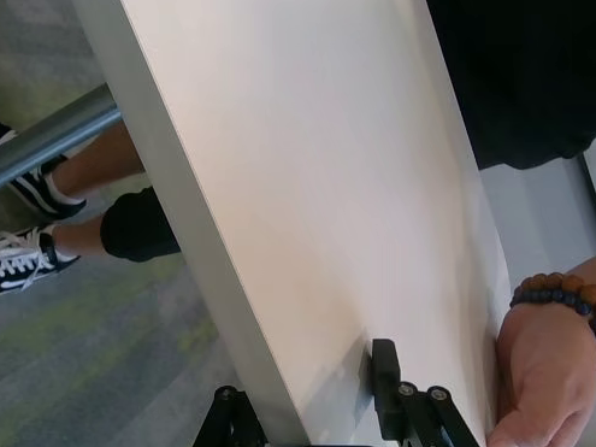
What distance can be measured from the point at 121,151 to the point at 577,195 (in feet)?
3.399

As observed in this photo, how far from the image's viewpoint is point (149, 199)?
0.737 m

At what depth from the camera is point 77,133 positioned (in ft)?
1.204

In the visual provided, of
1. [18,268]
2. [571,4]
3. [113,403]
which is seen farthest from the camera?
[113,403]

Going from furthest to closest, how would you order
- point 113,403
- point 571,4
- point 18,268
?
point 113,403 → point 18,268 → point 571,4

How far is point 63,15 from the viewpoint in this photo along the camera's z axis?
1.085 meters

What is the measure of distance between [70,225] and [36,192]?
3.51 inches

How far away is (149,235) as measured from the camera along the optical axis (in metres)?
0.732

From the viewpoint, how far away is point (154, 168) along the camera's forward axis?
4.64 inches

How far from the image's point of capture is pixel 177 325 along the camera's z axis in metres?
1.107

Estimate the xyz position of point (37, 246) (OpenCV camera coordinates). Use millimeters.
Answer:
(-435, 38, 784)

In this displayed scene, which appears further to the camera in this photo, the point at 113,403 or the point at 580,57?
the point at 113,403

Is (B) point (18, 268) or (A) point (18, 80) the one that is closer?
(B) point (18, 268)

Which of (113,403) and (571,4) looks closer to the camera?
(571,4)

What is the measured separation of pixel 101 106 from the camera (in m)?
0.350

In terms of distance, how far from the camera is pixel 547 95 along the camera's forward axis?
46.1cm

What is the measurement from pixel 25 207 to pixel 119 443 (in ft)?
1.578

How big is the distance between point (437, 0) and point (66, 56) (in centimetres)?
89.4

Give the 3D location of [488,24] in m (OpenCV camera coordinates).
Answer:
(0.183, -0.191, 0.458)

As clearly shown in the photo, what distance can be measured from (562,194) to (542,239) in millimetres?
119

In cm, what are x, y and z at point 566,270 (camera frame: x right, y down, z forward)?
(66.7, 11.7, 117.9)

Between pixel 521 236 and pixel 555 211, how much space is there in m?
0.098

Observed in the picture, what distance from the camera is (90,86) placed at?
1.093 meters
